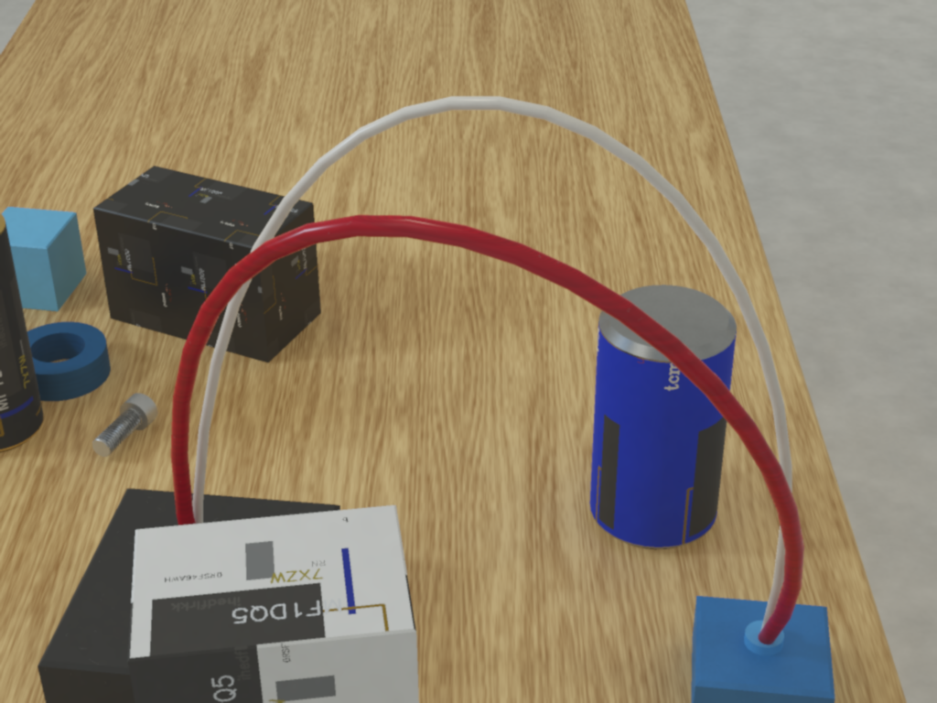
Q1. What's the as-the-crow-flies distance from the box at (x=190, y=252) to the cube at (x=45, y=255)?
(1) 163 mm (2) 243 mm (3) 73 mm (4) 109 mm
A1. (4) 109 mm

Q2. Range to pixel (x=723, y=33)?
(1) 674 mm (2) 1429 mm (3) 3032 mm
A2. (3) 3032 mm

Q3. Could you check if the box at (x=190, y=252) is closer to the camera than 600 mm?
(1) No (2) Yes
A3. (1) No

